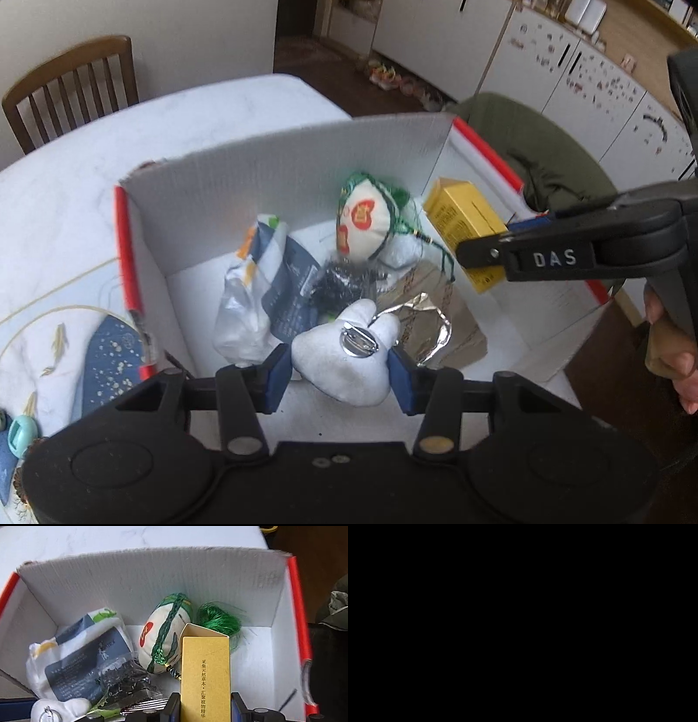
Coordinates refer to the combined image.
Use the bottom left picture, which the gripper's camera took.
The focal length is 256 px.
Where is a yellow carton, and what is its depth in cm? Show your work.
Position in the image: (206, 684)
Edges: (180, 685), (230, 685)
Span in the image = 230 - 180 = 50 px
Physical span: about 2.6 cm
Depth = focal length * physical span / span in the image = 256 * 2.6 / 50 = 13.3 cm
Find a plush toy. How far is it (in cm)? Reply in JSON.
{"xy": [52, 714], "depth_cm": 15.4}
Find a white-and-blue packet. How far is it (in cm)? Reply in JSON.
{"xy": [84, 656], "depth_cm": 21.1}
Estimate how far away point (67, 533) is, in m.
0.408
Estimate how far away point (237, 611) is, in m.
0.257
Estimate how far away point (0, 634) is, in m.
0.190
